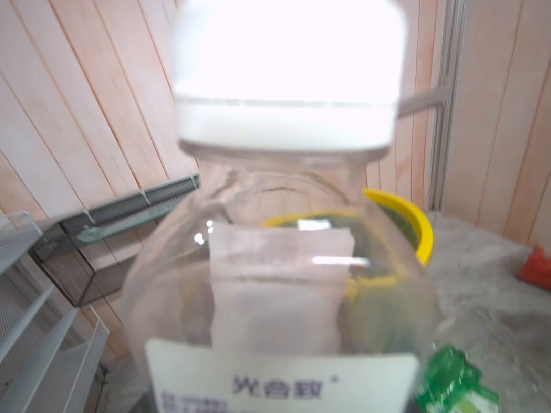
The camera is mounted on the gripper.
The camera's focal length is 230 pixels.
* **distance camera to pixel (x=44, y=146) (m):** 0.441
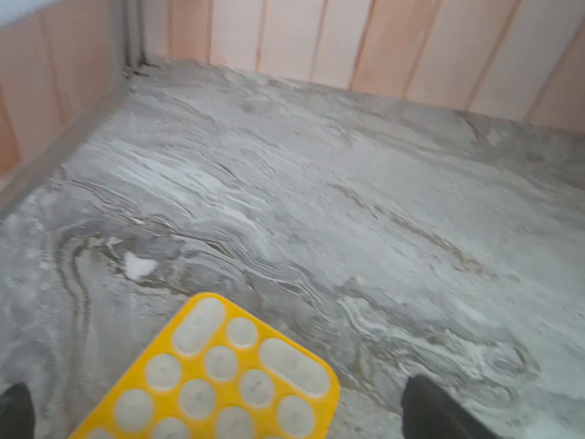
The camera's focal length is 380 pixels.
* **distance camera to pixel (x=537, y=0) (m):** 0.417
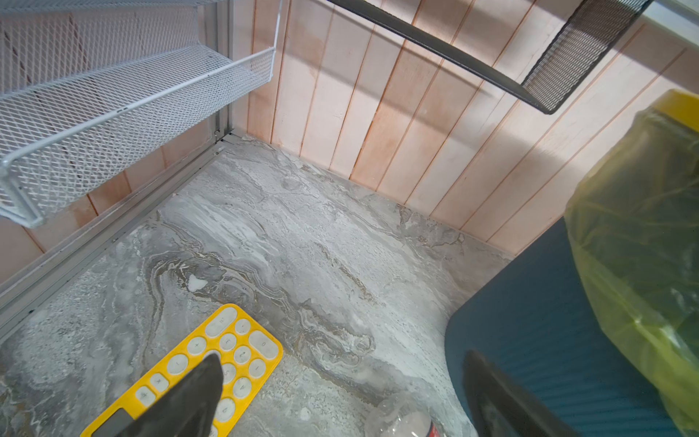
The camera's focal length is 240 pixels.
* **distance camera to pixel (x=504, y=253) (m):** 0.532
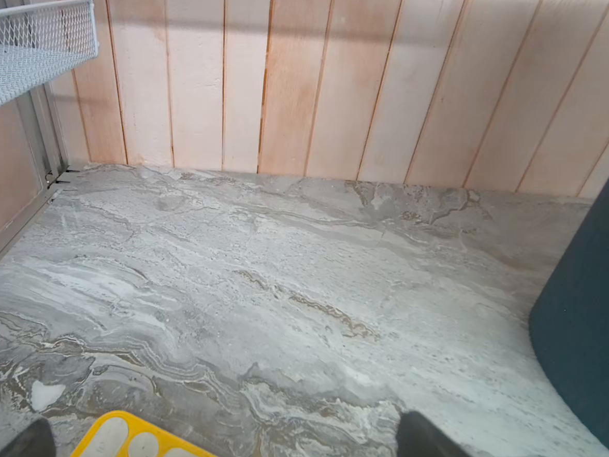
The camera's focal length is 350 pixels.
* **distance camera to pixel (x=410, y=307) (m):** 0.307
